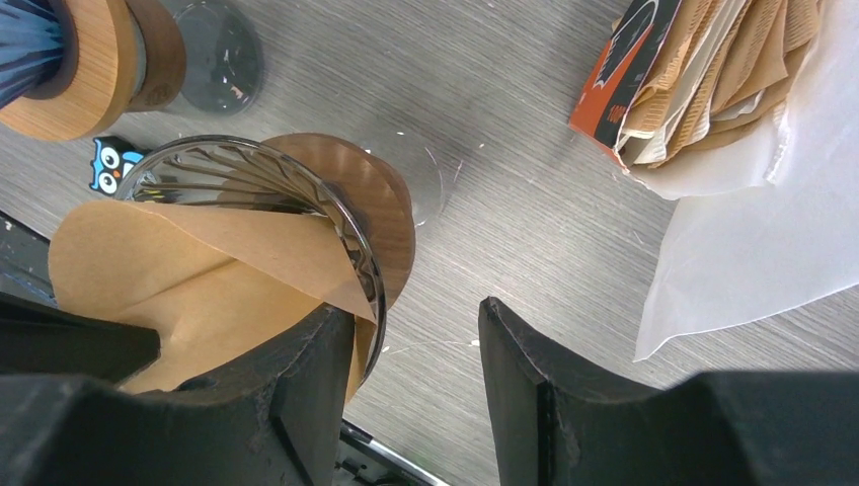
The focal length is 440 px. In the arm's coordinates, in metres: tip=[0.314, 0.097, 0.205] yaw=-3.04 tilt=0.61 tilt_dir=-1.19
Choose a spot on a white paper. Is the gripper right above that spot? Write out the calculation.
White paper: pixel (759, 255)
Spot straight below the gripper: (467, 199)
Error right in the picture: about 0.104 m
Error up in the picture: about 0.021 m (measured in the arm's xy plane; from this camera angle, the point appears below the landing spot)
Picture right, in the arm's axes = (cos(yaw), sin(yaw)) = (cos(-3.04), sin(-3.04)) = (-0.995, -0.101)
Picture up, in the arm's axes = (-sin(yaw), cos(yaw)) = (0.101, -0.995)
Move = error right * picture right + error up * picture up = 0.104 * (-0.995, -0.101) + 0.021 * (0.101, -0.995) = (-0.101, -0.031) m
Goal = tip + move = (0.314, 0.097) + (-0.101, -0.031) = (0.213, 0.066) m
Distance to move = sqrt((-0.101)^2 + (-0.031)^2) = 0.106 m
Lined up (within 0.02 m)? 0.106 >= 0.02, so no
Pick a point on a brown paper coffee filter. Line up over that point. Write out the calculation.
Brown paper coffee filter: pixel (213, 275)
Spot straight below the gripper: (467, 199)
Error right in the picture: about -0.076 m
Error up in the picture: about 0.004 m
Picture right, in the arm's axes = (cos(yaw), sin(yaw)) = (cos(-3.04), sin(-3.04)) = (-0.995, -0.101)
Picture up, in the arm's axes = (-sin(yaw), cos(yaw)) = (0.101, -0.995)
Move = error right * picture right + error up * picture up = -0.076 * (-0.995, -0.101) + 0.004 * (0.101, -0.995) = (0.076, 0.004) m
Goal = tip + move = (0.314, 0.097) + (0.076, 0.004) = (0.390, 0.101) m
Distance to move = sqrt(0.076^2 + 0.004^2) = 0.076 m
Lined up before the move (within 0.02 m)? 0.076 >= 0.02, so no
